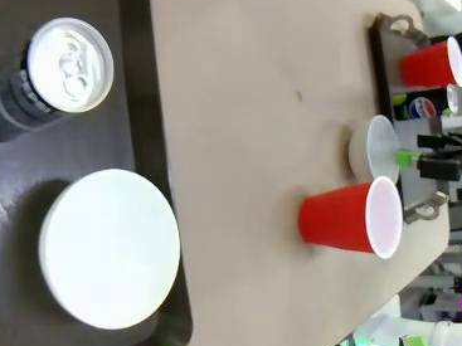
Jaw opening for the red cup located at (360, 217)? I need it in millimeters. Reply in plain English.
The width across the red cup located at (360, 217) works out to 79 mm.
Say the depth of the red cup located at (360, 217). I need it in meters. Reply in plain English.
The distance between the lens and the red cup located at (360, 217) is 0.525 m.
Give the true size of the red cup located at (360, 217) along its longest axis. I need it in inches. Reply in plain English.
Tip to tip, the red cup located at (360, 217) measures about 5.1 in.
